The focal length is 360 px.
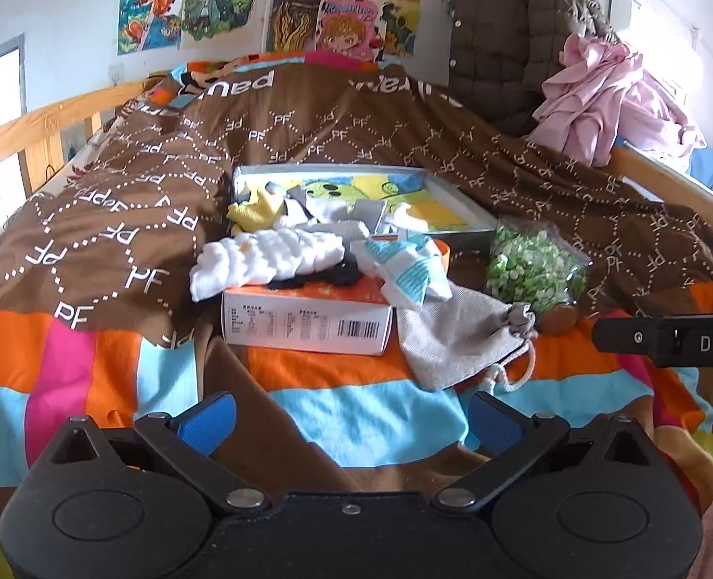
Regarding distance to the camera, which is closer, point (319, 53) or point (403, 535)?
point (403, 535)

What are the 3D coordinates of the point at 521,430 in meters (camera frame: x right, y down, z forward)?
(0.049, 0.041, 0.092)

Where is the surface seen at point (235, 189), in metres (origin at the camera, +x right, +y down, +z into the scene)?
(-0.166, -0.139, 0.465)

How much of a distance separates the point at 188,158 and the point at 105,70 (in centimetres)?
98.5

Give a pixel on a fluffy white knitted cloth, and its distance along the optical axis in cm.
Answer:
[271,260], 26.5 cm

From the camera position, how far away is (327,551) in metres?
0.045

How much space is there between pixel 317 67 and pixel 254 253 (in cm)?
73.1

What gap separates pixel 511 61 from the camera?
0.795m

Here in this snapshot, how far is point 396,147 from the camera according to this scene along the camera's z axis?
2.368 ft

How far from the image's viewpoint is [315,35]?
102.2 cm

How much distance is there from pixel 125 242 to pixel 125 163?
28.8cm

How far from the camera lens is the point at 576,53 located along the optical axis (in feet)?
1.978

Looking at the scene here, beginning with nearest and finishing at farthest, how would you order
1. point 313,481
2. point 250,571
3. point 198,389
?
point 250,571, point 313,481, point 198,389

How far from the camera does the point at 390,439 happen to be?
226 millimetres

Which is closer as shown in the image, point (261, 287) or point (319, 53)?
point (261, 287)

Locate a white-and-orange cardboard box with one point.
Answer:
[307,316]

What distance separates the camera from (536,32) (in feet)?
2.274

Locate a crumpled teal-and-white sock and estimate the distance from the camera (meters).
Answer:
(408, 270), 0.257 meters

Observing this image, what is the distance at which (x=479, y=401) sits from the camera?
12.3cm

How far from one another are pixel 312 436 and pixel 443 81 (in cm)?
138.8

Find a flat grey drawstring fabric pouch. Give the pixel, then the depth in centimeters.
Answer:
[463,333], 30.6 centimeters
